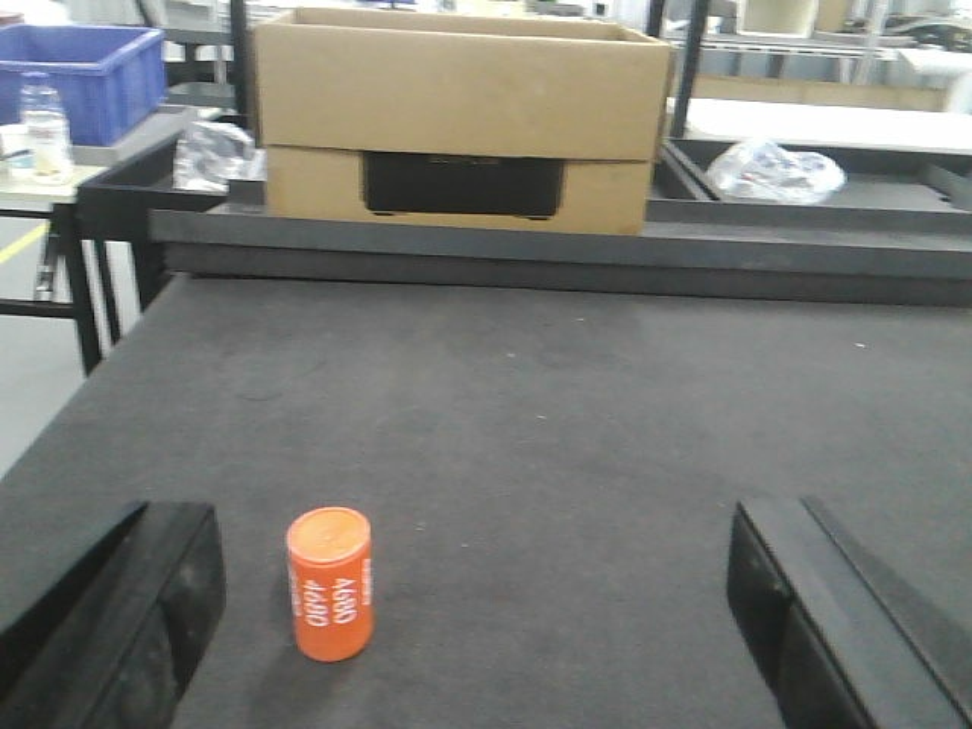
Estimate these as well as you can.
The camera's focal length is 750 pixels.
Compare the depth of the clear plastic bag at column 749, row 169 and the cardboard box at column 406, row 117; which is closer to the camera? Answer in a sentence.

The cardboard box is in front.

